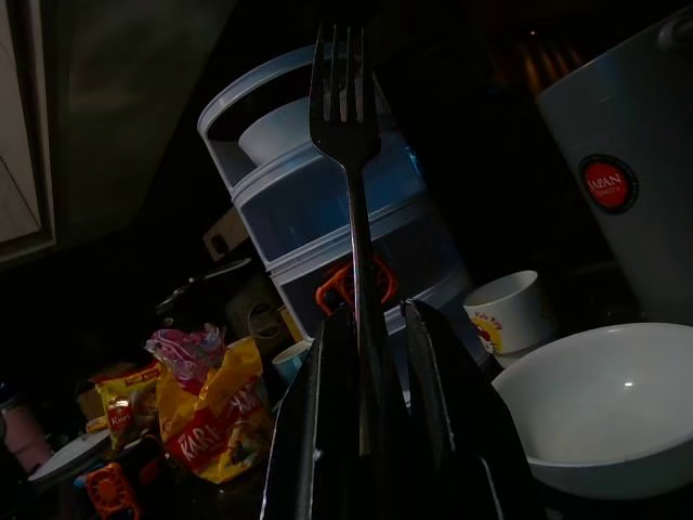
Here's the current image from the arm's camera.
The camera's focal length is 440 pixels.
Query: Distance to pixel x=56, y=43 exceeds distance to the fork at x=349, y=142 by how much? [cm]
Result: 39.3
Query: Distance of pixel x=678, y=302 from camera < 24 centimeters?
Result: No.
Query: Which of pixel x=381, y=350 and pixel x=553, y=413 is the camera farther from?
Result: pixel x=553, y=413
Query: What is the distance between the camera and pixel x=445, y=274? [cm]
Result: 51.1
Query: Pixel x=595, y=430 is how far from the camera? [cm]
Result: 31.6
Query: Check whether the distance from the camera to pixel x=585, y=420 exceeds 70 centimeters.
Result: No.
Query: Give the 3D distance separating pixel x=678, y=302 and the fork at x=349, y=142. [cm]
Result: 31.6
